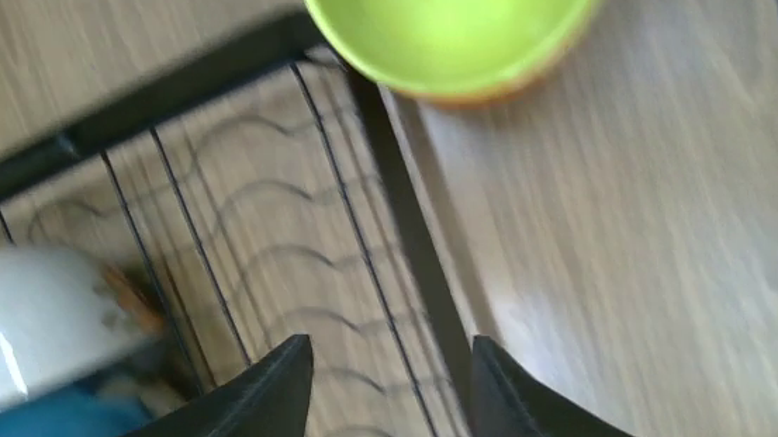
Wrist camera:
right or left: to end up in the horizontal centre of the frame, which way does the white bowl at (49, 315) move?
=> right
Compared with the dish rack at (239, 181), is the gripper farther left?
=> no
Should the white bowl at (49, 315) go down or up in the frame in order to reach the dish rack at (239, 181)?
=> up
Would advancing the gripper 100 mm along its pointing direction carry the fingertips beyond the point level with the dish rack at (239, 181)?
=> no
